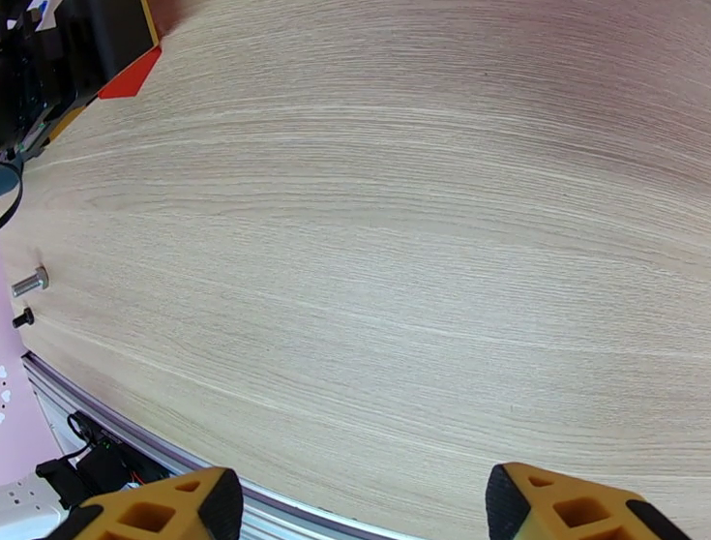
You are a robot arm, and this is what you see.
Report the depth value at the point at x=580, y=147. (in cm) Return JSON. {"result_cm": 14.9}
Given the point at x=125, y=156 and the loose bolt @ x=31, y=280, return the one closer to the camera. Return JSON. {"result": "point at x=125, y=156"}
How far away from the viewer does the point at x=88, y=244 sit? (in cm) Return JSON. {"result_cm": 29.7}
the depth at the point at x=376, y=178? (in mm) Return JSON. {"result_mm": 189}
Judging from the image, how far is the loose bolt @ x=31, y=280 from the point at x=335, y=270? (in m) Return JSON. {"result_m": 0.371}
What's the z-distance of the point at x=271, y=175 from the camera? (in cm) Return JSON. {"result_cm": 20.9}
